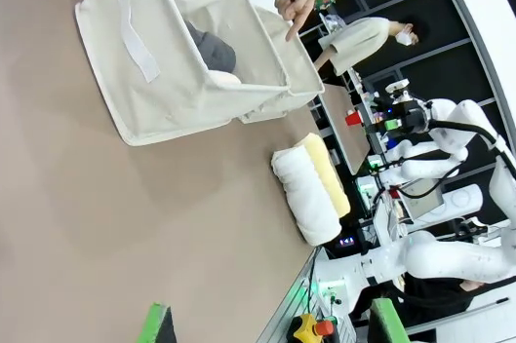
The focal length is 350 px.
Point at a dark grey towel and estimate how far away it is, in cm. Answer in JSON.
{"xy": [218, 56], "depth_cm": 52.4}
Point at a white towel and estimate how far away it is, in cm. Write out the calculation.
Pixel: (309, 202)
Opposite edges: (284, 150), (327, 240)
Apparent span = sqrt((327 - 284)**2 + (240 - 150)**2) = 100 px
True span ~ 20.7 cm
Distance from the camera = focal length * true span / apparent span = 350 * 20.7 / 100 = 72.5 cm
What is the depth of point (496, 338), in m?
2.585
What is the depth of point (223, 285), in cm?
46.3
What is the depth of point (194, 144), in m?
0.511
